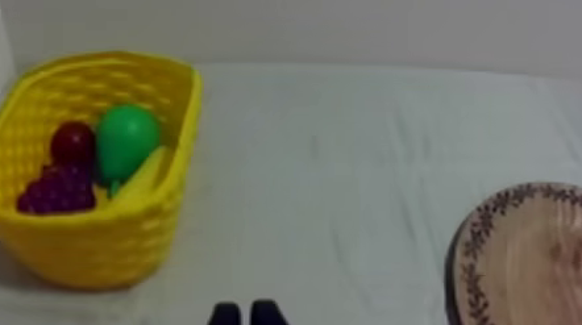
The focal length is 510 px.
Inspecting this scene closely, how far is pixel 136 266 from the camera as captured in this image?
40.8cm

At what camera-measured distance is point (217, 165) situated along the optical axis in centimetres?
54.5

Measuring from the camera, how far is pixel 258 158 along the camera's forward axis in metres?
0.553

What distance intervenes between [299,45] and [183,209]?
30.4 centimetres

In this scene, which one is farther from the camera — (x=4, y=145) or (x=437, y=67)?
(x=437, y=67)

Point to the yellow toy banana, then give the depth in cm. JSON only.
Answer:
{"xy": [144, 176], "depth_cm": 45.1}

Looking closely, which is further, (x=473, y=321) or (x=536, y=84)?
(x=536, y=84)

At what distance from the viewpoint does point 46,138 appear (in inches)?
19.40

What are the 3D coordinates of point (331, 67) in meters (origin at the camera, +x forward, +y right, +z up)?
(0.685, 0.055, 0.128)

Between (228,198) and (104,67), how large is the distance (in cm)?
18.7

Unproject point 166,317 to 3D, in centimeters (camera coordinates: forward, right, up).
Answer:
(40.8, -10.4, -13.2)

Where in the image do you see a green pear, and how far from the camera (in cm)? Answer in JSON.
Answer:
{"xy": [127, 138], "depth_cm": 47.3}

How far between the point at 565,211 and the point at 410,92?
0.824ft

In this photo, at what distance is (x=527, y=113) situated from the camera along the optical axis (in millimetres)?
621

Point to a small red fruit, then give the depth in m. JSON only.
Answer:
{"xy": [73, 142], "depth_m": 0.483}

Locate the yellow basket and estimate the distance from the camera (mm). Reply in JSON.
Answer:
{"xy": [87, 248], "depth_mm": 363}

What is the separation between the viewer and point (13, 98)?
0.446 metres

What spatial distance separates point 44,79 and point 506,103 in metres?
0.564

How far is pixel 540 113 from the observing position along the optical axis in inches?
24.44

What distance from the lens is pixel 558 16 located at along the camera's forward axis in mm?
641

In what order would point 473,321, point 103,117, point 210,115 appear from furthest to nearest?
point 210,115 → point 103,117 → point 473,321
